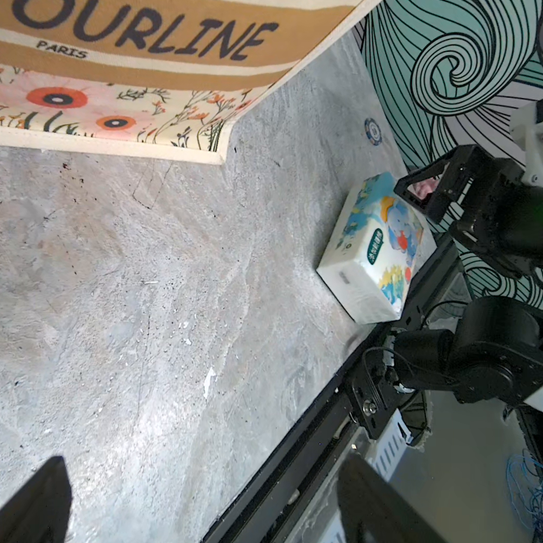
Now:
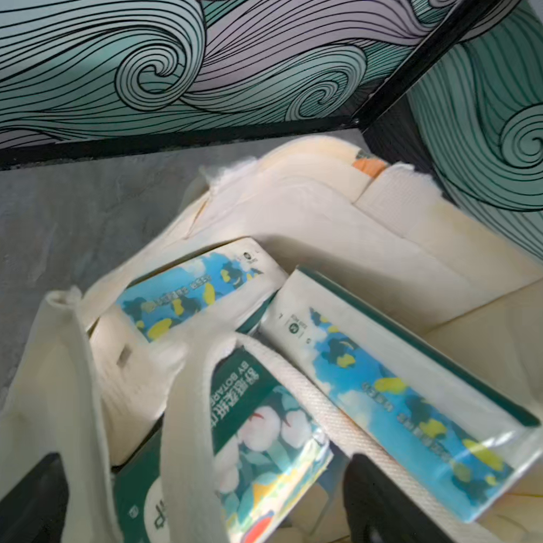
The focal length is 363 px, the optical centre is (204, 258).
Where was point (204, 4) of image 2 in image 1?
out of view
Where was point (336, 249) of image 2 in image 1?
out of view
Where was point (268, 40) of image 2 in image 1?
out of view
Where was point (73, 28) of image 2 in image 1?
out of view
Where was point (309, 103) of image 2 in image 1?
out of view
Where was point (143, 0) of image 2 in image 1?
out of view
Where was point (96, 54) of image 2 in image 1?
out of view
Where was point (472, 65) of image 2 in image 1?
out of view
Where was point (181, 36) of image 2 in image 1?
out of view
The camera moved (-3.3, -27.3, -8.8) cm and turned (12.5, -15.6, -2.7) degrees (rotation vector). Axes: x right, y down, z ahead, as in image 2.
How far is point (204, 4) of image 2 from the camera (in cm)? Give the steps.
In image 1: out of view, so can't triangulate
Depth ≈ 39.2 cm
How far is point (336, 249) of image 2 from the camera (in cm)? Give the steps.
In image 1: out of view, so can't triangulate
Depth ≈ 28.1 cm
